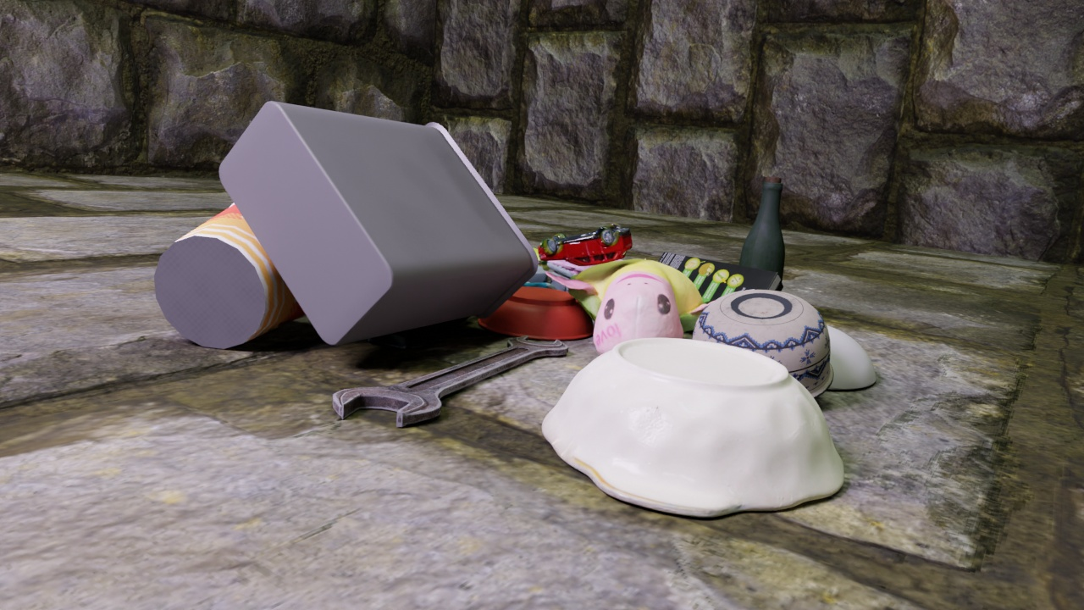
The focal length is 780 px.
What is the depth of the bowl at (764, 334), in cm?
62.8
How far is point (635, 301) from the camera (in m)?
0.713
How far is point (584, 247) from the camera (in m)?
0.719
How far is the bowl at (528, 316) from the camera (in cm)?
80.7
